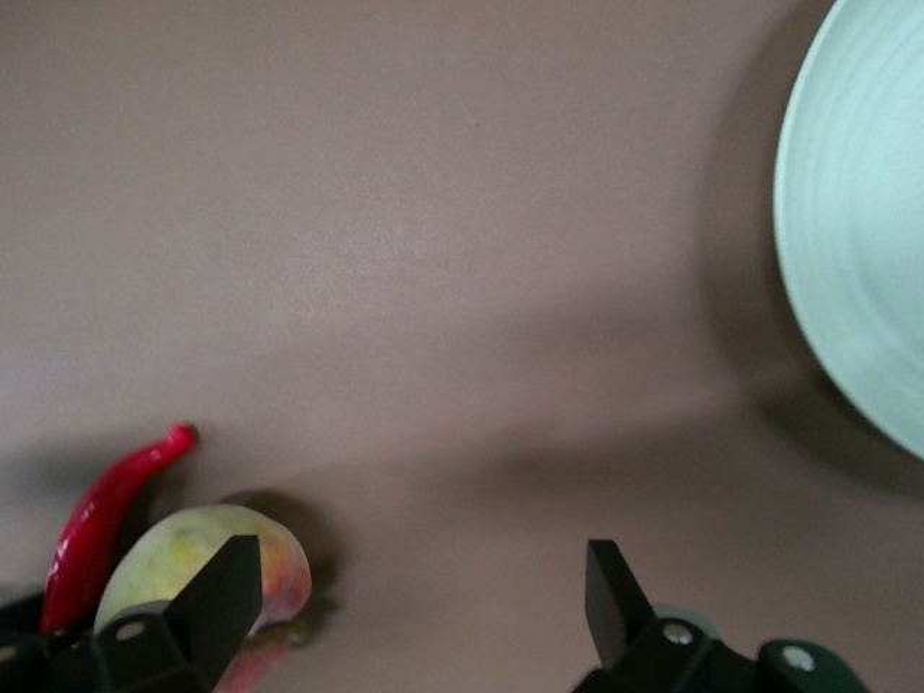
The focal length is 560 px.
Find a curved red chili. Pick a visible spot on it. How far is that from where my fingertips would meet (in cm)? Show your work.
Where the fingertips would meet: pixel (428, 552), depth ≈ 16.4 cm
Curved red chili: pixel (81, 569), depth ≈ 25.0 cm
Ahead = object depth − fingertip depth = 25.0 − 16.4 = 8.6 cm
Right of the fingertips ≈ -16.3 cm
Down from the fingertips ≈ 4.0 cm
Total distance = √(ahead² + right² + down²) = √(8.6² + (-16.3)² + 4.0²) = 18.9 cm
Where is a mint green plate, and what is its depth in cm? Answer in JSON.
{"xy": [848, 195], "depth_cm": 20.5}
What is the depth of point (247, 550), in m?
0.142
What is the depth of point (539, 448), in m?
0.241
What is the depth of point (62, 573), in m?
0.249
